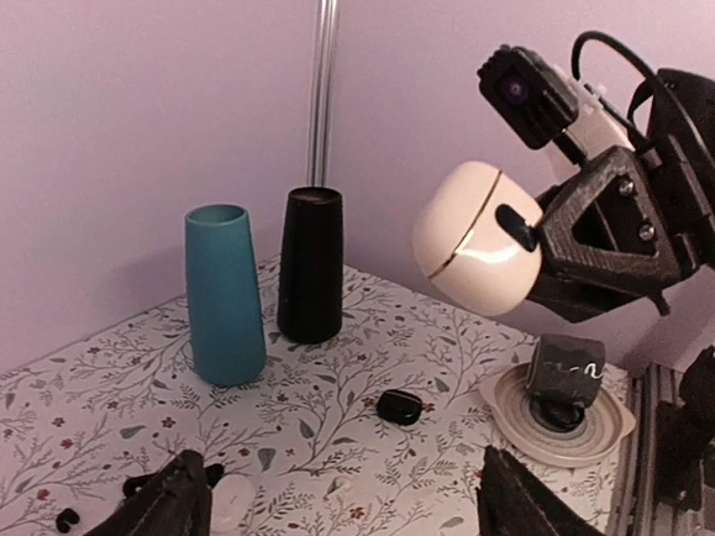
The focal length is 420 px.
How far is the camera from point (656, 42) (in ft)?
1.470

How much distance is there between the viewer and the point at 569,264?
13.1cm

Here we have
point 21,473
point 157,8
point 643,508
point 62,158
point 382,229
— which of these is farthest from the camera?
point 382,229

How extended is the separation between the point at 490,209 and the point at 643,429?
0.546 metres

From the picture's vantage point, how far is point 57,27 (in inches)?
14.54

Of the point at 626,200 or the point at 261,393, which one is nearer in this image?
the point at 626,200

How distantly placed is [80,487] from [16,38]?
1.677 ft

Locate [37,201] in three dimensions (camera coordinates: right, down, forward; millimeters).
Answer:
(-410, -84, 429)

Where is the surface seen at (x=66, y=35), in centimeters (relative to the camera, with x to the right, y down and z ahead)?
(-36.3, -29.1, 38.3)

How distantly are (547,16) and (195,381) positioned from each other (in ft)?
2.414

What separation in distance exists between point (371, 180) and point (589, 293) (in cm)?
67.6

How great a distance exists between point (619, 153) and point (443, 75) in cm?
58.1

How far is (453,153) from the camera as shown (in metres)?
0.704

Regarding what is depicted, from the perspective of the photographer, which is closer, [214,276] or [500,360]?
[214,276]

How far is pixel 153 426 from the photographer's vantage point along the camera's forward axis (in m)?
0.421

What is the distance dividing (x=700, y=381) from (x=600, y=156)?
394mm

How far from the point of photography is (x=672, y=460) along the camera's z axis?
0.400 metres

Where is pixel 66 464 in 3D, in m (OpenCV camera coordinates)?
(-0.311, 0.214, 0.344)

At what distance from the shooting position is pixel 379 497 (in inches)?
14.94

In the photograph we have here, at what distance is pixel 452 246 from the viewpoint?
0.120 meters

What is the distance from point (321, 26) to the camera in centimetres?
74.0

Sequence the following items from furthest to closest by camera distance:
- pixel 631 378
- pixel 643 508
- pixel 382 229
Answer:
pixel 382 229 → pixel 631 378 → pixel 643 508

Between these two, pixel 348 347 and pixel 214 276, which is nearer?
pixel 214 276
